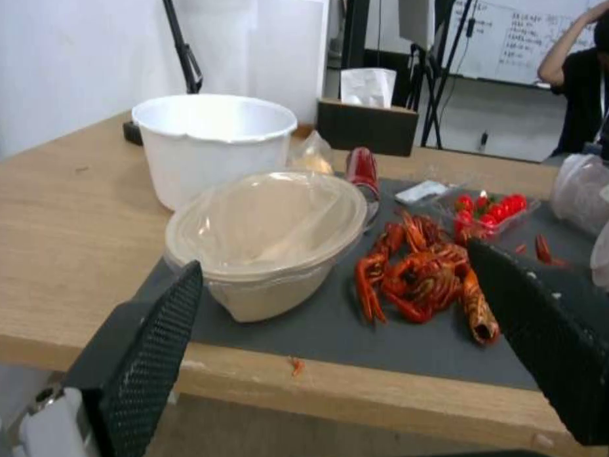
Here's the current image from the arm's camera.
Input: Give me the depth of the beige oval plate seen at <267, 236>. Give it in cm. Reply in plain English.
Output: Along the camera's viewing axis, the beige oval plate seen at <267, 236> is 31.5 centimetres out.
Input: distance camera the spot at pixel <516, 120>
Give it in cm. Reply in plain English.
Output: Measured from the camera, the spot at pixel <516, 120> is 279.5 centimetres away.
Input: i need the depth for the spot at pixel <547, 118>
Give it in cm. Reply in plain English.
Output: Measured from the camera, the spot at pixel <547, 118> is 276.5 centimetres away.
